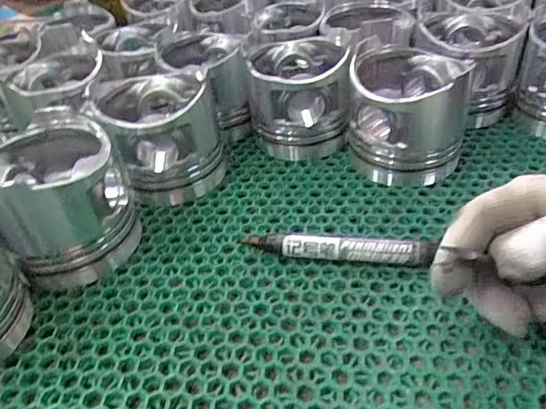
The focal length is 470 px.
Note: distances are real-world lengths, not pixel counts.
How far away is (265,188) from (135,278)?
0.124 m

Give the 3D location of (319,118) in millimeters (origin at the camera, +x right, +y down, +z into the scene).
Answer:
(38, -70, 377)

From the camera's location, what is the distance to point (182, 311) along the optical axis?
293 mm

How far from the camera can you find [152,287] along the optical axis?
31.0 cm

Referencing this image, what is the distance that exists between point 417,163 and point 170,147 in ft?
0.605

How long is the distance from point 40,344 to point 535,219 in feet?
0.939

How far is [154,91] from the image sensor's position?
383 millimetres

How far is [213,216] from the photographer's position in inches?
14.12

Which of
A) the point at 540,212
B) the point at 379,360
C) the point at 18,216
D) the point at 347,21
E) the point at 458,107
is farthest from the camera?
the point at 347,21

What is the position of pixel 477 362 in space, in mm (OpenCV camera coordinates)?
(111, 86, 248)

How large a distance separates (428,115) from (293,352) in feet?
0.607

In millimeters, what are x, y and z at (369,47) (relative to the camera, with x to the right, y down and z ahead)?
(77, -124, 366)

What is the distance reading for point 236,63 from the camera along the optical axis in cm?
39.6

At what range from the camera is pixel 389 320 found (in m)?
0.273

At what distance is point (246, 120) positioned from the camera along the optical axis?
17.21 inches

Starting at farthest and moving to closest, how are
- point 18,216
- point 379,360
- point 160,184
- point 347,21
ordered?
point 347,21
point 160,184
point 18,216
point 379,360

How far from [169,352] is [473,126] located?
31.8 cm

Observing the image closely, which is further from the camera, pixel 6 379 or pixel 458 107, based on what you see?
pixel 458 107

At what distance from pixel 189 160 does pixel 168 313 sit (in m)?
0.119

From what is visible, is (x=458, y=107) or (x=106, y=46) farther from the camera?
(x=106, y=46)

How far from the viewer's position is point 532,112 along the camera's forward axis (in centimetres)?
39.8

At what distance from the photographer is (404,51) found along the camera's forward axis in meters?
0.374
